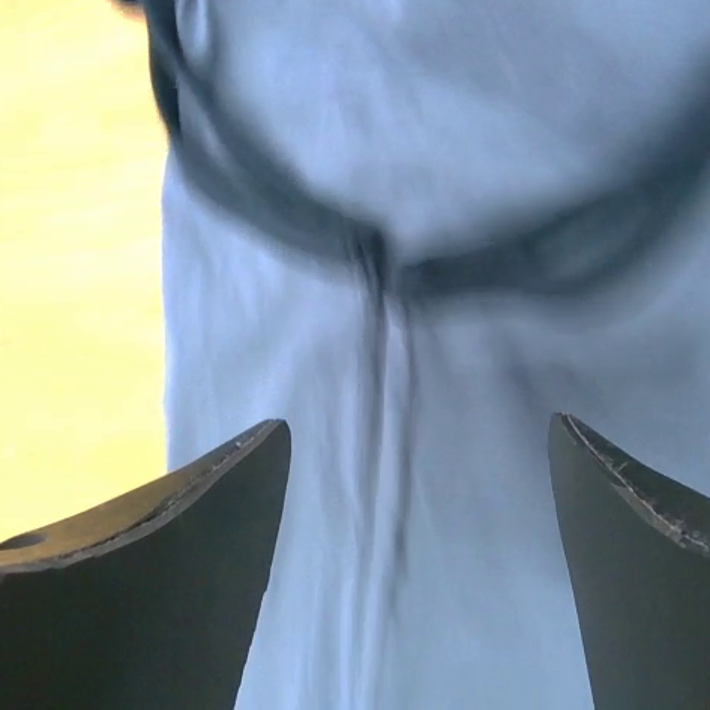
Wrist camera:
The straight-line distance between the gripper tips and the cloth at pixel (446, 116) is 12.1 centimetres.
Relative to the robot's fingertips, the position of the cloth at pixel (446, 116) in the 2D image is higher.
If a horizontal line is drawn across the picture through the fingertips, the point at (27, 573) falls below it.
